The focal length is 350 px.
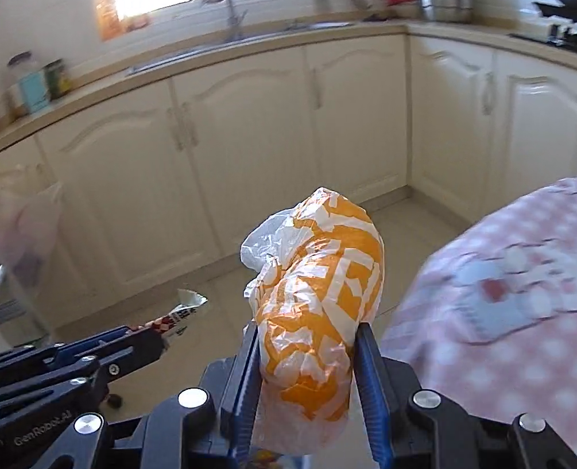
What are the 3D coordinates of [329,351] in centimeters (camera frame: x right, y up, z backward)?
(1.2, -3.5, -10.2)

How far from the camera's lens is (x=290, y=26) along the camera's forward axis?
1.452 meters

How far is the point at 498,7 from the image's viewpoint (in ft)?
3.748

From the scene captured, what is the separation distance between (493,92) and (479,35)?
188 millimetres

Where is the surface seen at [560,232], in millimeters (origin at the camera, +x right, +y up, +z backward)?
(222, 3, -229)

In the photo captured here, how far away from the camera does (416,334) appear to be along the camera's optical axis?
0.811 feet

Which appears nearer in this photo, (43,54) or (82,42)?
(43,54)

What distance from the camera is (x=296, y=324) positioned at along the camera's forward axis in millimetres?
107

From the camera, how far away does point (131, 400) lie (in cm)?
93.5

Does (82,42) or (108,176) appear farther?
(82,42)

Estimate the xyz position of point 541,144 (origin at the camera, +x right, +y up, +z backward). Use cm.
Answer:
(72.6, 26.6, -80.9)

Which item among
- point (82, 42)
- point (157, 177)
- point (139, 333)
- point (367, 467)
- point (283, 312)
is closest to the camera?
point (283, 312)

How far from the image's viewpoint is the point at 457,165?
1.189m

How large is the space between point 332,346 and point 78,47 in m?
1.604

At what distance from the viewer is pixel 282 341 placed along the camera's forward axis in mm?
104

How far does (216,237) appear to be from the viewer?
124.1 centimetres

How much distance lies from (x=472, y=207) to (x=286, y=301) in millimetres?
1276

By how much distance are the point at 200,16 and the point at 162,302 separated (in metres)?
1.215

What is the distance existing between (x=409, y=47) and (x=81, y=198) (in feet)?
4.114

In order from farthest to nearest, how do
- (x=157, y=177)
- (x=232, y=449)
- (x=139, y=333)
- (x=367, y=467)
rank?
(x=157, y=177) → (x=367, y=467) → (x=139, y=333) → (x=232, y=449)

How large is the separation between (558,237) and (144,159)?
1.031 meters

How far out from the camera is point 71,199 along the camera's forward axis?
36.97 inches

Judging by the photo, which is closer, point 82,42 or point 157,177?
point 157,177
